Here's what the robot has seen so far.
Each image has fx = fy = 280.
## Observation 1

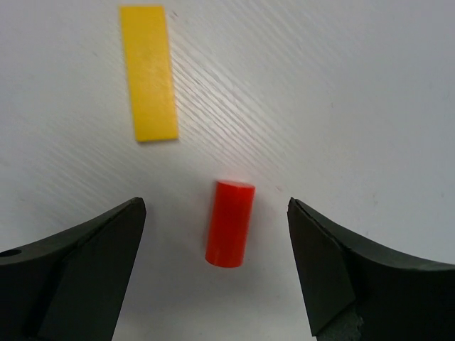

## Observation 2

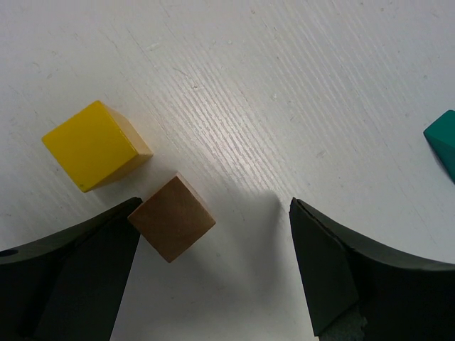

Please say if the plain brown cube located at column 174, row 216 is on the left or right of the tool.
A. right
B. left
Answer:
B.
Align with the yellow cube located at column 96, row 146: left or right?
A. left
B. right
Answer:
A.
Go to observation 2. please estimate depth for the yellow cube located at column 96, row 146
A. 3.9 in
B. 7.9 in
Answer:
A.
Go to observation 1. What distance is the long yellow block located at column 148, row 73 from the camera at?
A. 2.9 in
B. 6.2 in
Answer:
B.
